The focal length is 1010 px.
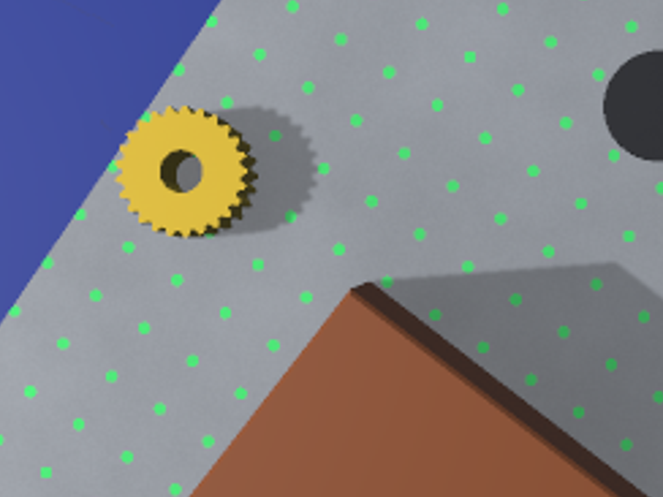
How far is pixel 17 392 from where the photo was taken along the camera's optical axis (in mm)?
230

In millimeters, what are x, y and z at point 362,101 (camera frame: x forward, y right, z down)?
(222, 7, -32)

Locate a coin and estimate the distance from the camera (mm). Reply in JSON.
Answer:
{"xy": [658, 107], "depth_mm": 213}

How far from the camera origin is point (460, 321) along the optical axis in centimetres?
21.9

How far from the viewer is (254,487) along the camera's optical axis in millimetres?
173

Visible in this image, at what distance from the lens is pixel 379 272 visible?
0.221 metres

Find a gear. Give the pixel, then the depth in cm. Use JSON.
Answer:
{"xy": [164, 161], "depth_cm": 21.4}

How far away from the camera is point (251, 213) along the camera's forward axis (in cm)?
22.4

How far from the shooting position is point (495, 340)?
0.218 meters

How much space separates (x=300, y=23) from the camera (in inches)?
8.79

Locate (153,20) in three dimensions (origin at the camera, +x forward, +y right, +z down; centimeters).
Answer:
(22.9, -3.9, -5.0)

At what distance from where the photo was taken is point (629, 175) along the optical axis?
0.707 feet
